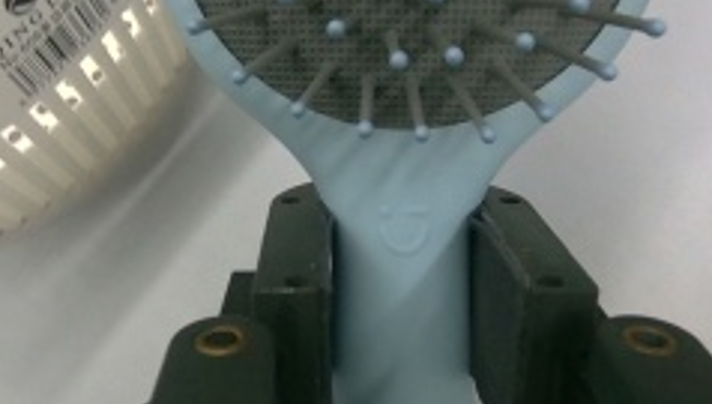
- Which is farther out, pixel (234, 178) or pixel (321, 52)? Format: JSON
- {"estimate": "pixel (234, 178)"}
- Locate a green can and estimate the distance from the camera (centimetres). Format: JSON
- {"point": null, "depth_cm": null}
- Camera-to-handle range in centimetres? Format: JSON
- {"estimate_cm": 9.1}
